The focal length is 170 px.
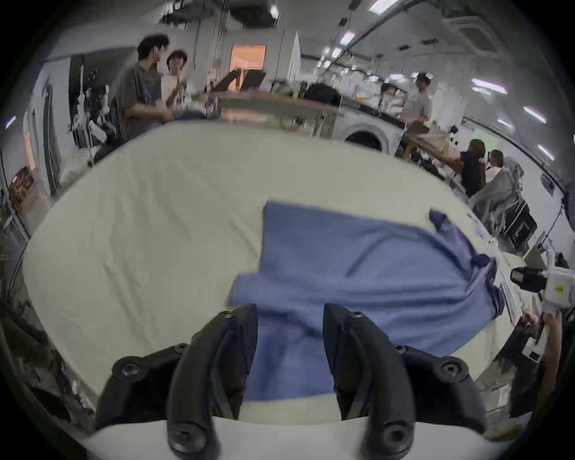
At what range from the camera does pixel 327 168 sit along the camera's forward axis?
504 millimetres

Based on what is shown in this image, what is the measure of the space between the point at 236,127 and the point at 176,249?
784mm

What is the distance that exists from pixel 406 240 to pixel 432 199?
1.534ft

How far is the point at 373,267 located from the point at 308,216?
0.146 m

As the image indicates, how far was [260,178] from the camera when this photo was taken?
386 mm

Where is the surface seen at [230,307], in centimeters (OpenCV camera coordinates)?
(-6.7, 9.0, 18.0)

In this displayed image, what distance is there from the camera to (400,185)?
1.837ft

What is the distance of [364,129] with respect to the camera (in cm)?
107.3

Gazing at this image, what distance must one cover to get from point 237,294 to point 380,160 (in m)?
0.954

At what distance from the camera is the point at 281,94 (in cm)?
100.7

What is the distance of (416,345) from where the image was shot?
6.22 inches

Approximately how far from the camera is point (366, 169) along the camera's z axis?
59.3 centimetres

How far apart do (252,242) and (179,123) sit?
1037 millimetres

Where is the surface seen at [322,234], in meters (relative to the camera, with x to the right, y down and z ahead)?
(0.059, 0.006, 0.287)

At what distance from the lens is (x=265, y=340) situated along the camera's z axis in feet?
0.513

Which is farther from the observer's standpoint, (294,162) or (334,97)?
(334,97)

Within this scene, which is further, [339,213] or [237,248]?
[339,213]

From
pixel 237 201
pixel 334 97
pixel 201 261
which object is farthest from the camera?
pixel 334 97

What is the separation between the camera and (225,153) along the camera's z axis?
0.467m

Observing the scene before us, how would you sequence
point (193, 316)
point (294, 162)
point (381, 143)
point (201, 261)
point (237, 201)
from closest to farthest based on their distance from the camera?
1. point (193, 316)
2. point (201, 261)
3. point (237, 201)
4. point (294, 162)
5. point (381, 143)

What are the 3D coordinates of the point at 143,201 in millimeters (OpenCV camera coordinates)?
(-299, -59, 266)

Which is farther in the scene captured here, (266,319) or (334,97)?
(334,97)

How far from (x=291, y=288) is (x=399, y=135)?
149.5cm
